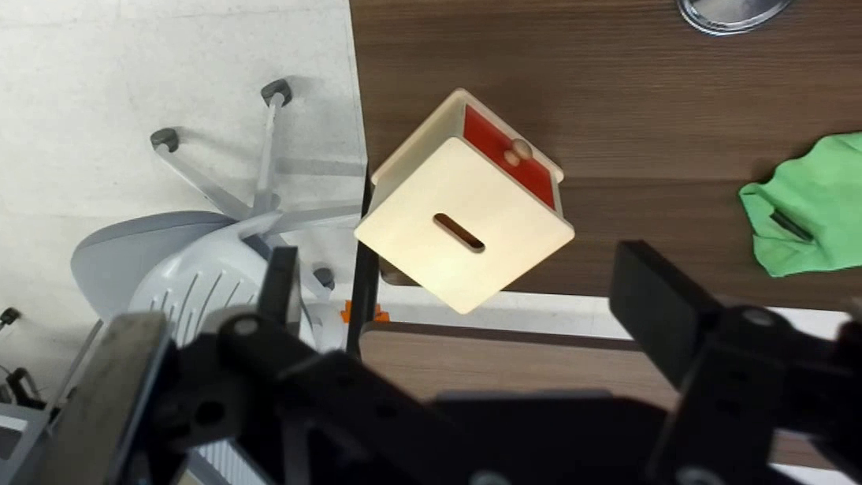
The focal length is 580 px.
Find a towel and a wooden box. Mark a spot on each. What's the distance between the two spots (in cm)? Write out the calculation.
Towel: at (822, 204), depth ≈ 57.0 cm
Wooden box: at (464, 221), depth ≈ 56.3 cm
Difference across the image ≈ 35.4 cm
Depth difference = 57.0 - 56.3 = 0.7 cm
Total distance = √(difference across the image² + depth difference²) = √(35.4² + 0.7²) = 35.4 cm
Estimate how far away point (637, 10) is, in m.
0.524
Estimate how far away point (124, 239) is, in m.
1.222
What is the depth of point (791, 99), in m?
0.533
